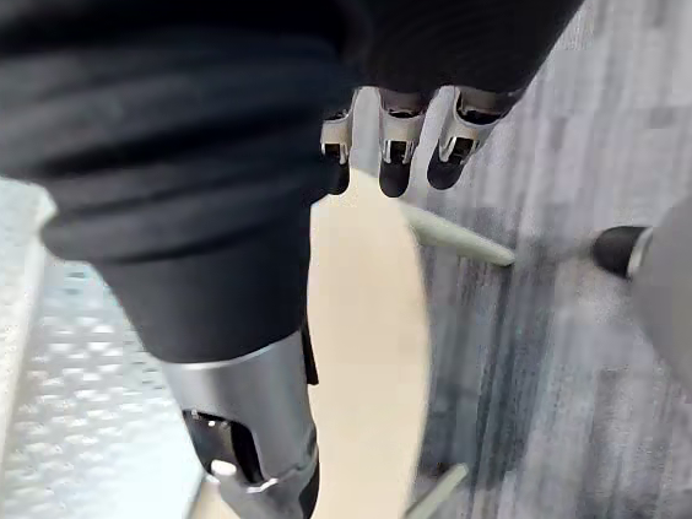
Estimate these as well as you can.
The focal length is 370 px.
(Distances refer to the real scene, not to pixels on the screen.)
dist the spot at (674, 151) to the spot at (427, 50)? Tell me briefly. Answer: I get 0.606 m.
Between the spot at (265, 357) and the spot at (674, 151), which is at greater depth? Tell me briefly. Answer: That's the spot at (674, 151).
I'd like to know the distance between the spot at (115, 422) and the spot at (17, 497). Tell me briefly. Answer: Estimated: 0.050 m.
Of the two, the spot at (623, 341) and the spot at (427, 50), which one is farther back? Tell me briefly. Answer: The spot at (623, 341).
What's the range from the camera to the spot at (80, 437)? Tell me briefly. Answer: It's 0.187 m away.
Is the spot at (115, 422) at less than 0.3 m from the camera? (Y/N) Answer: Y.
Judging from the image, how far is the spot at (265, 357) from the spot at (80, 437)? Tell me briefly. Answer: Looks like 0.191 m.
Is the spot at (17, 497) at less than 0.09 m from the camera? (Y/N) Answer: N.
